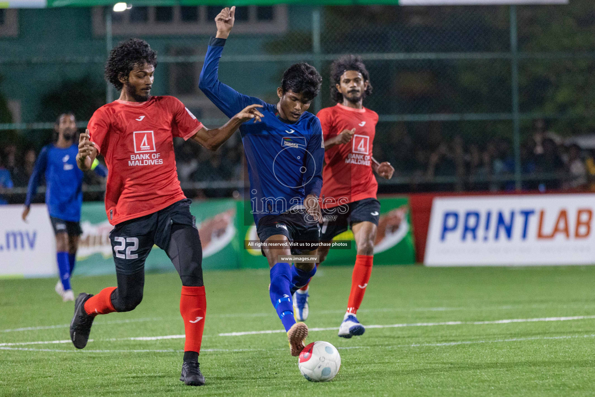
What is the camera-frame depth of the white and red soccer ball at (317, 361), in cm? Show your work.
Edges: (298, 361), (340, 361)
Actual span across the view ≈ 26.2 cm
Span in the image = 340 − 298 = 42 px
Focal length ≈ 1540 px
Distance from the camera = focal length × actual span / span in the image = 1540 × 26.2 / 42 = 960.7 cm
